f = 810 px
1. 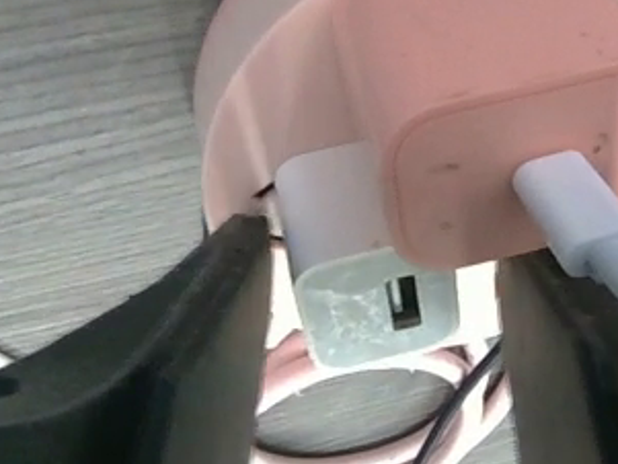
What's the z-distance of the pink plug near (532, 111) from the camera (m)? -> 0.095 metres or so.
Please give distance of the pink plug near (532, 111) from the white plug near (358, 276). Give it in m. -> Around 0.040 metres.
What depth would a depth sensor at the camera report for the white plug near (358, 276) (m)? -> Close to 0.123 metres.
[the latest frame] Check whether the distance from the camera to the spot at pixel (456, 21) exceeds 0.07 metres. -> yes
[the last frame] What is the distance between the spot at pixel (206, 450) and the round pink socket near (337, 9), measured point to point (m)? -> Roughly 0.065 metres.
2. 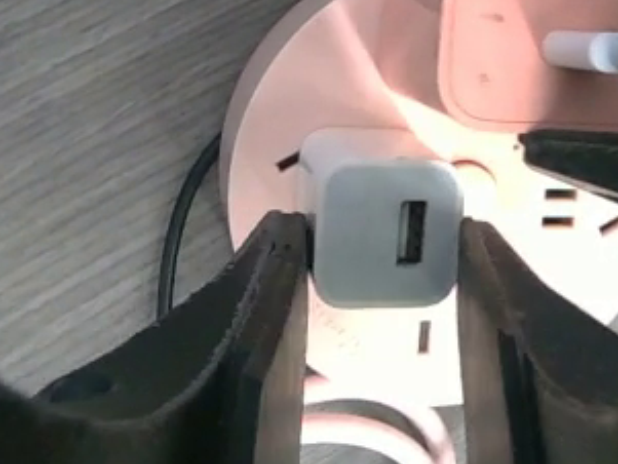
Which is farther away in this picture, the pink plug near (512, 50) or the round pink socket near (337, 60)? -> That would be the round pink socket.
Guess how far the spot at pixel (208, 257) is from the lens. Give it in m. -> 0.202 metres from the camera.
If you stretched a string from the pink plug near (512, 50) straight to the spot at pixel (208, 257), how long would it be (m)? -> Somewhere around 0.106 metres.
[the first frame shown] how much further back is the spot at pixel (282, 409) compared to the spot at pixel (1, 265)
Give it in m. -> Approximately 0.055 metres.
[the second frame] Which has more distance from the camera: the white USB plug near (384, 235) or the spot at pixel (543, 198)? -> The more distant is the spot at pixel (543, 198).
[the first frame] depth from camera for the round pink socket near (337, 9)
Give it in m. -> That's 0.122 metres.
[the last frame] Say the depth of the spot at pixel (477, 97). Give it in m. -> It's about 0.120 metres away.
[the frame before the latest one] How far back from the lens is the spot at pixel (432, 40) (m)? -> Estimated at 0.104 metres.
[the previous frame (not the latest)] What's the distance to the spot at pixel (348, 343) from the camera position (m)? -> 0.132 metres, roughly.
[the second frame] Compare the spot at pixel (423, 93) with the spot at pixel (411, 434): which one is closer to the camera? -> The nearer one is the spot at pixel (423, 93).
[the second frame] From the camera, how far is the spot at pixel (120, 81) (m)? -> Approximately 0.183 metres.
